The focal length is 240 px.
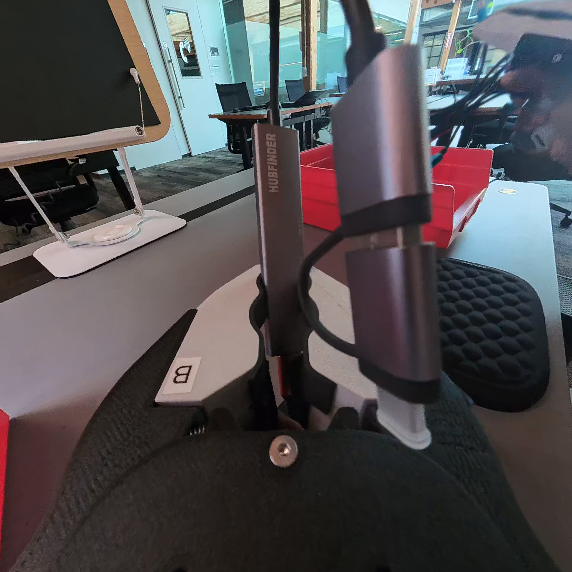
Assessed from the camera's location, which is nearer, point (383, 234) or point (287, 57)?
point (383, 234)

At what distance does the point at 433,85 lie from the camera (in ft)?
11.94

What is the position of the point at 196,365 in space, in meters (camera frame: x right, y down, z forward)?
(-0.027, 0.024, 0.072)

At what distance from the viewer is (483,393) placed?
0.18 m

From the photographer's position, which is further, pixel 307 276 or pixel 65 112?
pixel 65 112

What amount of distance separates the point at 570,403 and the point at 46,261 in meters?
0.65

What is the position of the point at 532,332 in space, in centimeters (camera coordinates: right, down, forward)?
(21.3, 4.0, 20.7)

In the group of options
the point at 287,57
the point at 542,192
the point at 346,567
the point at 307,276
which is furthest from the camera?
the point at 287,57

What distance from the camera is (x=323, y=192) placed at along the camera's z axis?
0.37 meters

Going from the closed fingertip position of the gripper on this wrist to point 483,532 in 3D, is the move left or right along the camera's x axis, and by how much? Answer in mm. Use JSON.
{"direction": "right", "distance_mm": 33}

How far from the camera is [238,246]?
1.304 ft

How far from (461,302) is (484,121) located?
2.77 m

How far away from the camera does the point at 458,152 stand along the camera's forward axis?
0.40 m

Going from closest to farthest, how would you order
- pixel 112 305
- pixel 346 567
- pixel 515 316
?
pixel 346 567 → pixel 515 316 → pixel 112 305

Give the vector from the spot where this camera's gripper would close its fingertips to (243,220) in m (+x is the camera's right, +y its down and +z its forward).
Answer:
(-0.085, -0.123, 0.337)

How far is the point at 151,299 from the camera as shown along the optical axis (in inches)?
11.99

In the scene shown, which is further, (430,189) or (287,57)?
(287,57)

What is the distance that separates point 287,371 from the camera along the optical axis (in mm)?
116

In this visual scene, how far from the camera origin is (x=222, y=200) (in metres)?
0.58

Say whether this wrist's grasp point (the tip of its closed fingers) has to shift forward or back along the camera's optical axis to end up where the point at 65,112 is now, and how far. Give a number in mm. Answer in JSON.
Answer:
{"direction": "forward", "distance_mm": 186}

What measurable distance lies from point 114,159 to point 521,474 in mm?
1916

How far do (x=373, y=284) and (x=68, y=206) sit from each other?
1991mm

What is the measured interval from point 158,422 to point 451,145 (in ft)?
9.90

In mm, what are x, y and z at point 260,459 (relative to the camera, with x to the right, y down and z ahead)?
(-5, 35, 48)

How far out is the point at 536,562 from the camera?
3.9 centimetres

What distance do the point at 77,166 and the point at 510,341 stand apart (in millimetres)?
1828

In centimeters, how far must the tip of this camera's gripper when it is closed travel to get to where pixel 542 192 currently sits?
65.0
